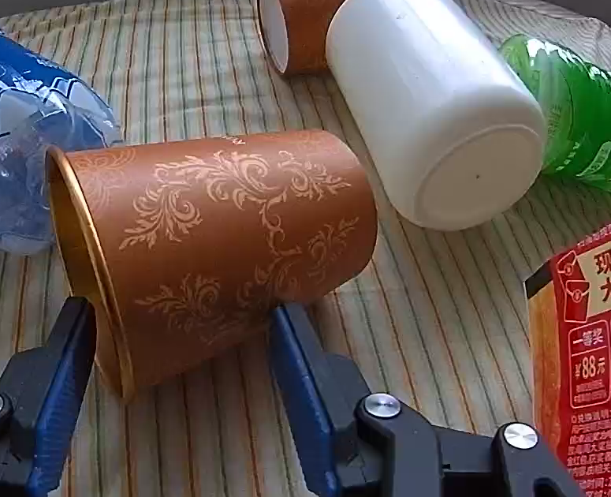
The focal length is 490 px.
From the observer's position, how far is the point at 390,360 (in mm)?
164

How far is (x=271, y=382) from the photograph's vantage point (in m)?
0.15

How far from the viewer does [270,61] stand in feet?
0.84

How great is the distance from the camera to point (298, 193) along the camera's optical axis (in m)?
0.12

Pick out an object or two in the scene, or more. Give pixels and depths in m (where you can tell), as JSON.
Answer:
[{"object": "green bottle", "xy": [602, 117]}, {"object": "white cup", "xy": [437, 102], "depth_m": 0.155}, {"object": "brown paper cup", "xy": [224, 244], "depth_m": 0.108}]

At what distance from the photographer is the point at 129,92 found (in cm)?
22.3

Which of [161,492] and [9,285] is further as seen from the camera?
[9,285]

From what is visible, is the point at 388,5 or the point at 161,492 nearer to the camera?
the point at 161,492

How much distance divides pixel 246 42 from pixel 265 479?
0.765 feet

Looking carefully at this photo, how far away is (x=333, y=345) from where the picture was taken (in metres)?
0.16

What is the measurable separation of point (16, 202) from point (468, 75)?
15.5 cm

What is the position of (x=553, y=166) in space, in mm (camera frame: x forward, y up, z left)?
(213, 35, -123)

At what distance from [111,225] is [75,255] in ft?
0.16

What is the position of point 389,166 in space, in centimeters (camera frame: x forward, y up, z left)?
(17.4, 2.9, -3.1)

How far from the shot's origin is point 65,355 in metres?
0.09

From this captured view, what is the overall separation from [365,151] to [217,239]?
133mm

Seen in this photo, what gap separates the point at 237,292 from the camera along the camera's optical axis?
0.362 feet

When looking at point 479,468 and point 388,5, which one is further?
point 388,5
